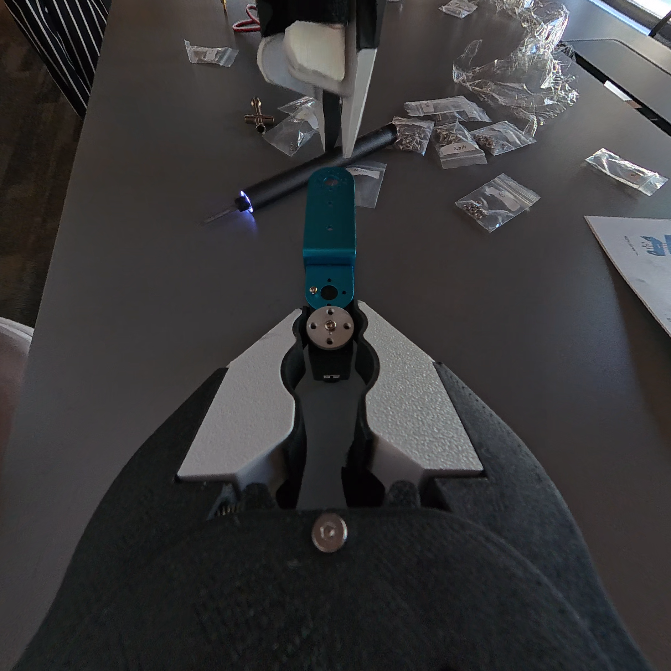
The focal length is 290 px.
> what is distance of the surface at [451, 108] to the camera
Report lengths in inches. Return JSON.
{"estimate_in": 11.5}
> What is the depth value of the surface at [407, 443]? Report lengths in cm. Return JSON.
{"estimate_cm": 7.0}
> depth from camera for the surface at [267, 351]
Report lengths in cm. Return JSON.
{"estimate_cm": 10.1}
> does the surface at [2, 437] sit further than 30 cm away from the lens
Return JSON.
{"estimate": false}
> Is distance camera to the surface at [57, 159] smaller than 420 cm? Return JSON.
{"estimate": true}
